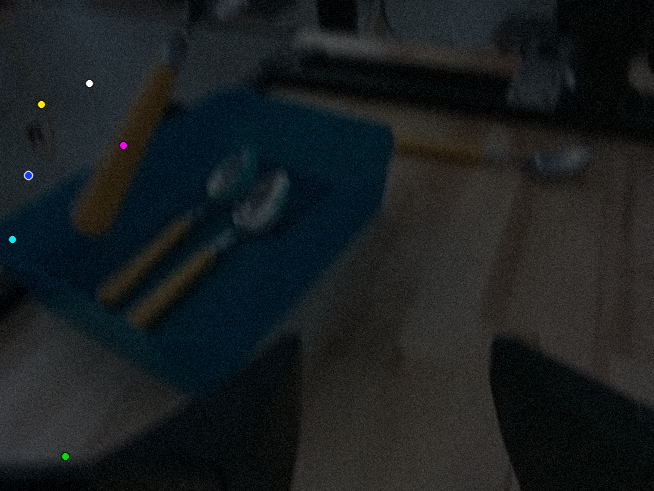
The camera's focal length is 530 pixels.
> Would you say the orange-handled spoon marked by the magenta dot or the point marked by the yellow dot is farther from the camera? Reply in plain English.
The point marked by the yellow dot, by depth.
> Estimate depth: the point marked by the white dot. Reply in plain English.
The point marked by the white dot sits about 2.80 m away.
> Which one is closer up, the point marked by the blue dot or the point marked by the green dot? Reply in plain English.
Should be the point marked by the green dot.
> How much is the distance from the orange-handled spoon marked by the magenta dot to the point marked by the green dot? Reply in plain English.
Around 0.18 m.
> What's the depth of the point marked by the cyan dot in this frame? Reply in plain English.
0.37 m from the camera.
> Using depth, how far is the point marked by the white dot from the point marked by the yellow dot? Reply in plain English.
Approximately 0.27 m.
